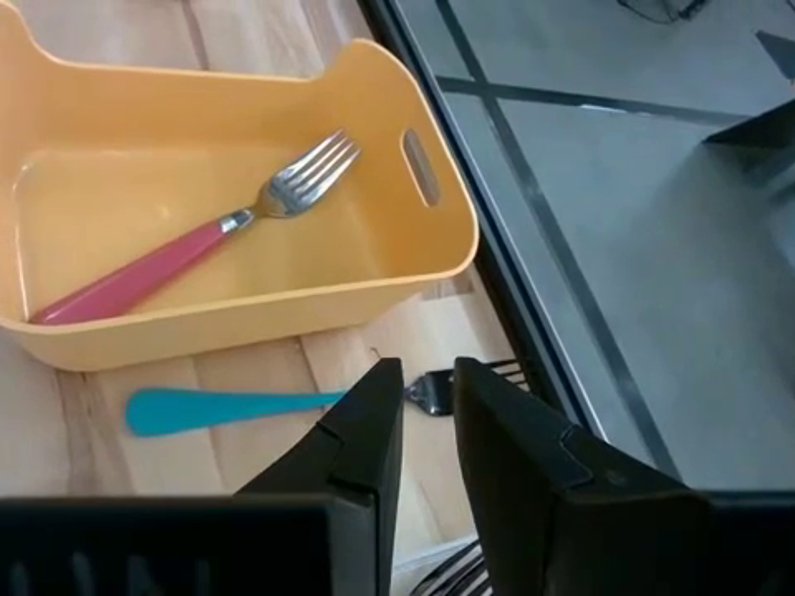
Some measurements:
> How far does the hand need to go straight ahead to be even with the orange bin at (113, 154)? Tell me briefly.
Estimated 185 millimeters.
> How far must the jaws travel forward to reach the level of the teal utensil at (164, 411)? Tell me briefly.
104 millimeters ahead.
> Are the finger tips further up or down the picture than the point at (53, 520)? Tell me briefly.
The finger tips are further up in the picture.
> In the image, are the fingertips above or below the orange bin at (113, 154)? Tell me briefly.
In the image, the fingertips are below the orange bin at (113, 154).
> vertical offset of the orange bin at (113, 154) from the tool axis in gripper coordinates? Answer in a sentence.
The TCP, moving up or down in gripper coordinates to center on the orange bin at (113, 154), needs to go 27 millimeters up.
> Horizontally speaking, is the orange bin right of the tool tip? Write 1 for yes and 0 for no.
0
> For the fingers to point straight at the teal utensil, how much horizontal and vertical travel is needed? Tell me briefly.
107 millimeters to the left and 73 millimeters down, roughly.
